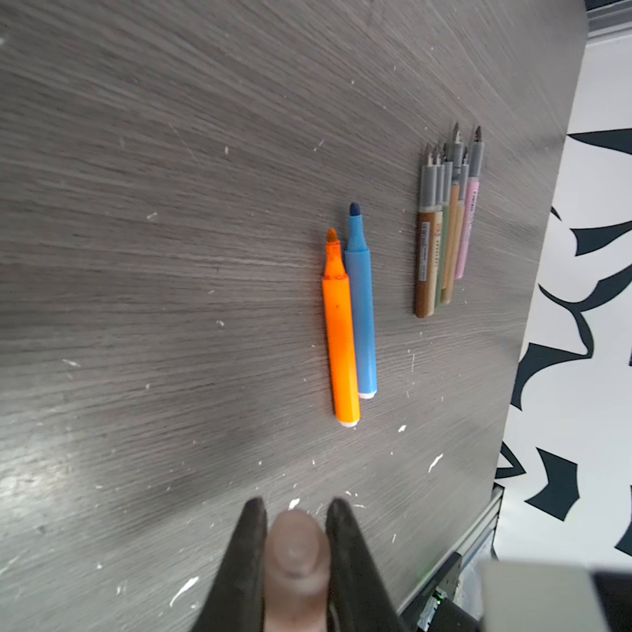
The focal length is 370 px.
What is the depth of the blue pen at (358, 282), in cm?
22.7
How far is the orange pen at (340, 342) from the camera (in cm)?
22.2
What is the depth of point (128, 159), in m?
0.130
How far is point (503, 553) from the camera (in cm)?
67.6
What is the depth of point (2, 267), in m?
0.110
